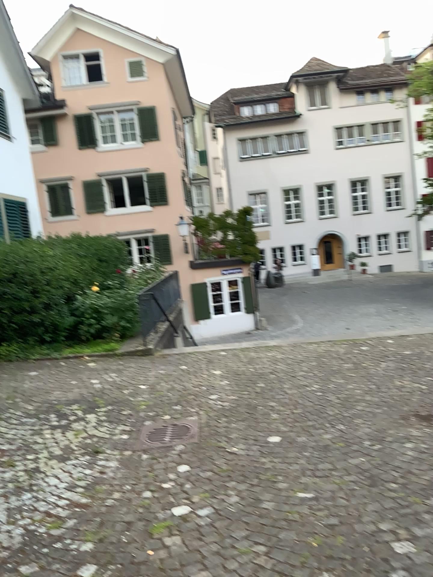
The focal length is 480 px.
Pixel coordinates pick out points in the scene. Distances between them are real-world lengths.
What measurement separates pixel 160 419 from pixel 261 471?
5.51 ft

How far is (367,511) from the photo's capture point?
284cm

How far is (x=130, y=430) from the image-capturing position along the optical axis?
4680 mm

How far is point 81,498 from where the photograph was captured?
133 inches

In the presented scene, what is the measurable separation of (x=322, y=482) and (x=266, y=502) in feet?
1.47

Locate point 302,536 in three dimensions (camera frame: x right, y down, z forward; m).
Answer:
(0.47, 1.38, 2.66)

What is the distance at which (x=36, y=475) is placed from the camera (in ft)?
12.5

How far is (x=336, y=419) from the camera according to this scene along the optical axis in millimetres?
4410

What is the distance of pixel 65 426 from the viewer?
4938 millimetres

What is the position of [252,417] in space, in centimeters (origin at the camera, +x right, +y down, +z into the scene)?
(34, 127, 468)

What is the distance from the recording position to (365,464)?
11.4 ft

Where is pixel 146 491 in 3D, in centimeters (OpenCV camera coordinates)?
(-50, 145, 339)

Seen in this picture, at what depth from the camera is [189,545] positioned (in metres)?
2.69

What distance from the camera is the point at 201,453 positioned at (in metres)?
3.98
